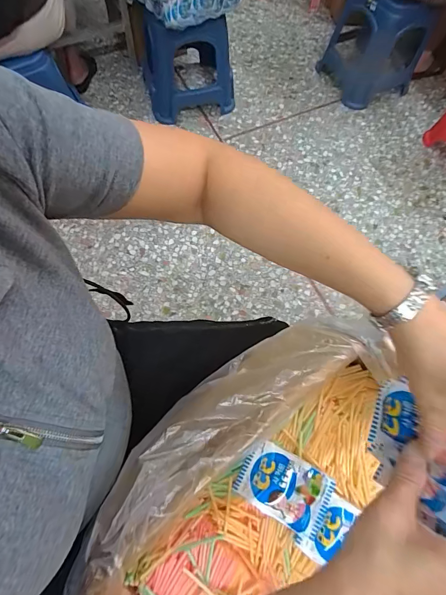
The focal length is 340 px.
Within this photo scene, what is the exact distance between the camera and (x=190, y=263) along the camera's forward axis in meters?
1.217

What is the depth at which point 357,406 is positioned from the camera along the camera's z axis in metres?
0.462

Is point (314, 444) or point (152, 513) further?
point (314, 444)

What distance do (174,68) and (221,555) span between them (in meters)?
1.805

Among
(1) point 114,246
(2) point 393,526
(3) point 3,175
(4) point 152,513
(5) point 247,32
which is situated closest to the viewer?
(3) point 3,175

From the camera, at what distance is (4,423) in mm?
218

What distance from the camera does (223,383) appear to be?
42.3 centimetres

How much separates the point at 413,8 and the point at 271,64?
25.26 inches

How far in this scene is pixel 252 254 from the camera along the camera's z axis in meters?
1.248

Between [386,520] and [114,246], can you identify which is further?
[114,246]

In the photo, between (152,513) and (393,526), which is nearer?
(393,526)

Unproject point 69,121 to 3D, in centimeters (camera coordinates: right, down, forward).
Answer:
(-10.0, -11.7, 21.0)

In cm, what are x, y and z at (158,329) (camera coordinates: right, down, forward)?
(-11.2, 5.0, 58.9)

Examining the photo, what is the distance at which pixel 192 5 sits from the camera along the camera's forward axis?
97.8 cm

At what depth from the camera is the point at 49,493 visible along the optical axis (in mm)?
237

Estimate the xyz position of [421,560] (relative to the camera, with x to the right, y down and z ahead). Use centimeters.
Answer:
(13.5, 17.5, 24.6)

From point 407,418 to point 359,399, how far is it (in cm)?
16.3

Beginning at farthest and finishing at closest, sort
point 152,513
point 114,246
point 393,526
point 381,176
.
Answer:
1. point 381,176
2. point 114,246
3. point 152,513
4. point 393,526

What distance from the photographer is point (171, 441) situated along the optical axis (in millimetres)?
385

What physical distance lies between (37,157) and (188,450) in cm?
32.3

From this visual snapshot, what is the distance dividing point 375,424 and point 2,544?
302 millimetres

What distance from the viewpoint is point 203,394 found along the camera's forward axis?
418mm

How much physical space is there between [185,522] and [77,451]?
234mm
